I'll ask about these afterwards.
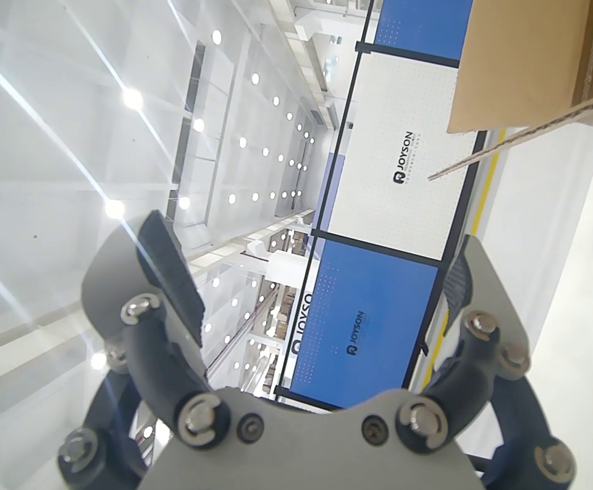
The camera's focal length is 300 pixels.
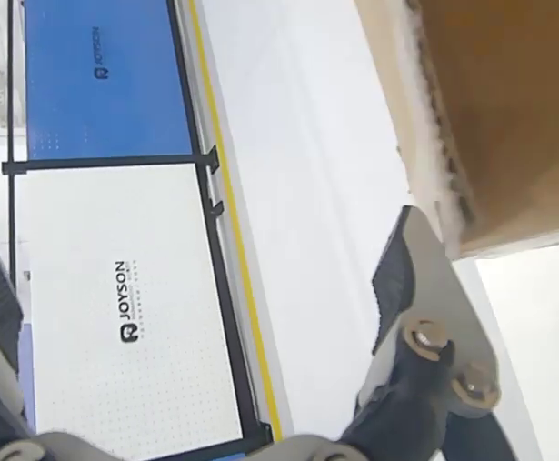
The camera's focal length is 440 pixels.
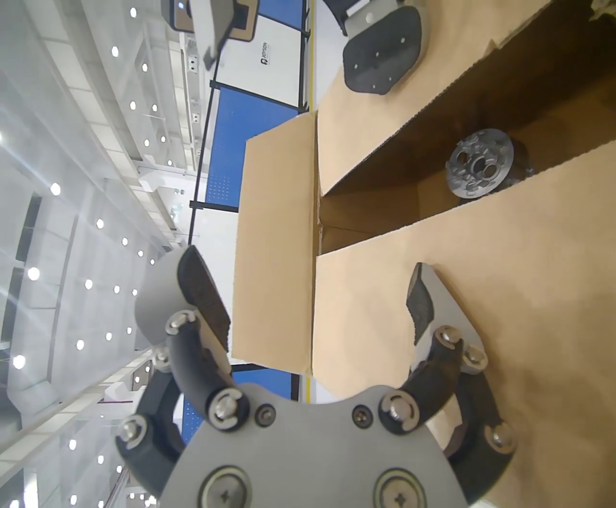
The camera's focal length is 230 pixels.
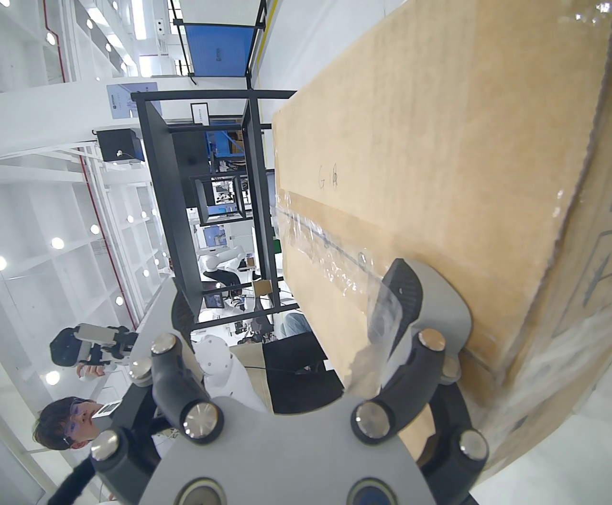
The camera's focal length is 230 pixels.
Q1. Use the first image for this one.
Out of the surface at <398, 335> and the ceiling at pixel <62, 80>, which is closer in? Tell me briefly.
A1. The surface at <398, 335>, it seems.

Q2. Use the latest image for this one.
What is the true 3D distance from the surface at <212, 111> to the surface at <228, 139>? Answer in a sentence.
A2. It's about 0.57 m.

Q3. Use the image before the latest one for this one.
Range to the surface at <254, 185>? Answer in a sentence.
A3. That's 0.32 m.

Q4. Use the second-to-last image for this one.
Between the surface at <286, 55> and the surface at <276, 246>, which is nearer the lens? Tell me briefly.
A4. Looks like the surface at <276, 246>.

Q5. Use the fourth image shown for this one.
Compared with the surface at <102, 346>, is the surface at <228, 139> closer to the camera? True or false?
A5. false

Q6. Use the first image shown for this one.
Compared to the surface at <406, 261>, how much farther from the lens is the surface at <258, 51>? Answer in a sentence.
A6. The surface at <258, 51> is farther by 7.92 m.

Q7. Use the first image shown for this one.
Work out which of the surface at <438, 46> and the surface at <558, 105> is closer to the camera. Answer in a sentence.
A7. Pretty sure it's the surface at <558, 105>.

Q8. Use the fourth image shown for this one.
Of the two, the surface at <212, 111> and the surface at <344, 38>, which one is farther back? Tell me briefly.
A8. The surface at <212, 111>, by depth.

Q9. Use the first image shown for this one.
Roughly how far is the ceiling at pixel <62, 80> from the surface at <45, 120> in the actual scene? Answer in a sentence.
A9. The distance is about 0.83 m.

